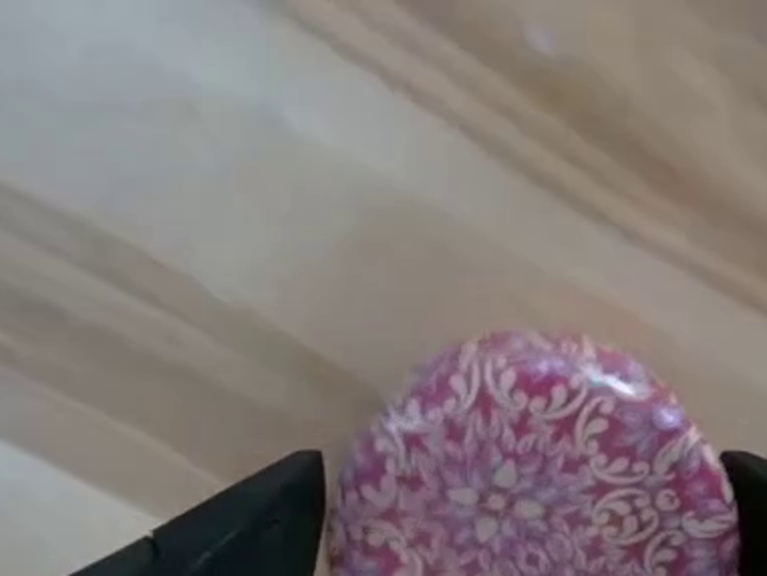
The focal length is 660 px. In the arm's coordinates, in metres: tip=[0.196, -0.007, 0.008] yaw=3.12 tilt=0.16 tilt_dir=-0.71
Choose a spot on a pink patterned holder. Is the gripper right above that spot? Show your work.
Pink patterned holder: pixel (534, 528)
Spot straight below the gripper: (535, 475)
Offset right in the image ~ 0.000 m
Offset up in the image ~ -0.001 m
Image right, in the arm's axes = (cos(yaw), sin(yaw)) = (cos(3.12), sin(3.12)) = (-1.000, 0.022)
Image up, in the arm's axes = (-sin(yaw), cos(yaw)) = (-0.022, -1.000)
Move = offset right * image right + offset up * image up = 0.000 * (-1.000, 0.022) + (-0.001) * (-0.022, -1.000) = (0.000, 0.001) m
Goal = tip + move = (0.196, -0.007) + (0.000, 0.001) = (0.196, -0.006) m
Length of the move = sqrt(0.000**2 + 0.001**2) = 0.001 m
Lined up (within 0.02 m)? 0.001 < 0.02, so yes
